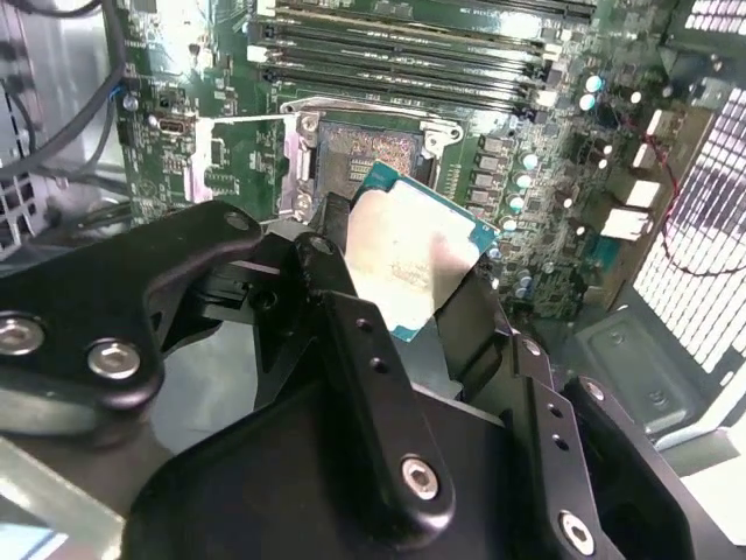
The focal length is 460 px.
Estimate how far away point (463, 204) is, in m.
0.287
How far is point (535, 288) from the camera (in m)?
0.319
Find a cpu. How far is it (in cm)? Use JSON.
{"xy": [412, 251], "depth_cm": 14.4}
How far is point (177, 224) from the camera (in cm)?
9.3
